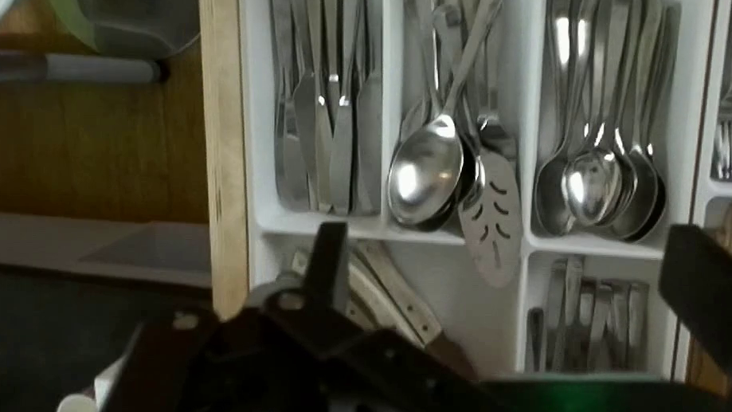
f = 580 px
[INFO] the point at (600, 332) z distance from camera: 50.8 cm
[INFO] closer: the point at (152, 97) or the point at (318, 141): the point at (318, 141)
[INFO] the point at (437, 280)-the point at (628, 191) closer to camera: the point at (628, 191)
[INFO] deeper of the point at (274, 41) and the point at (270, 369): the point at (274, 41)
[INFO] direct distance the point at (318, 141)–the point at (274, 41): 9.6 cm
